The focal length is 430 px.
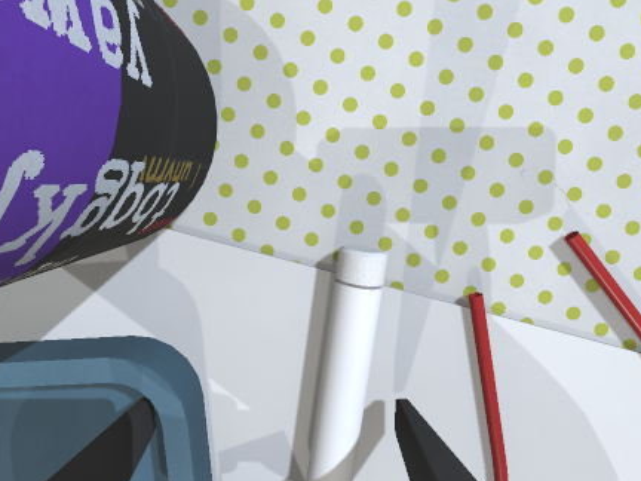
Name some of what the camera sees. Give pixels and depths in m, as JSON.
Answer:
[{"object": "marker", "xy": [343, 383], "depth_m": 0.122}]

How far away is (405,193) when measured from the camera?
5.14 inches

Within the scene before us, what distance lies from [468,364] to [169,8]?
141 mm

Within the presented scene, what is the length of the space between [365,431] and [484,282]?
61 mm

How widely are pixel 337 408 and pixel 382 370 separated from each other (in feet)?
0.069

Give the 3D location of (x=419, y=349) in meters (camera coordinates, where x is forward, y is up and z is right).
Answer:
(0.136, -0.034, 0.031)

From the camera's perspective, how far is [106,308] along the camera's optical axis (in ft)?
0.436

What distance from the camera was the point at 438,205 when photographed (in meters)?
0.131

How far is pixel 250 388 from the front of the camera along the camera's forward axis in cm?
13.7

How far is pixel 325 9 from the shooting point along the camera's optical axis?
0.403ft

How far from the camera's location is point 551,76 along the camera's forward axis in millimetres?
126

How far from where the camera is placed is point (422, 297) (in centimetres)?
13.4

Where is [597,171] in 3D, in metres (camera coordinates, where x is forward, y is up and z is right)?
(0.130, 0.020, 0.081)

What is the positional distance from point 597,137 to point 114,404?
0.554ft

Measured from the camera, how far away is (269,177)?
12.9cm
